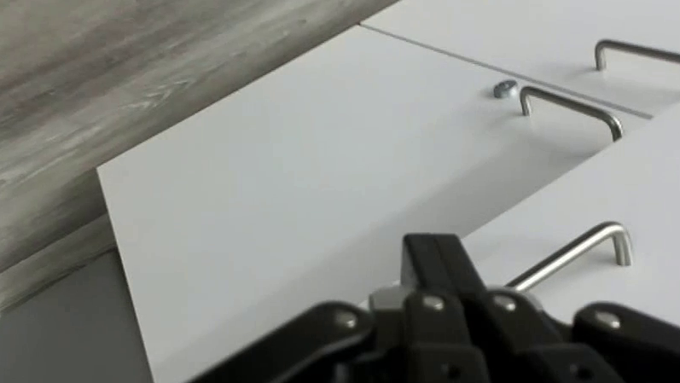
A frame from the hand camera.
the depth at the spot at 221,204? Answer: About 0.676 m
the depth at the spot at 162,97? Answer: About 0.931 m
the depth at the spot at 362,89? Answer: About 0.752 m
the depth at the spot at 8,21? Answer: About 0.812 m
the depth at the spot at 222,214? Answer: About 0.661 m
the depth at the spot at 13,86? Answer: About 0.838 m
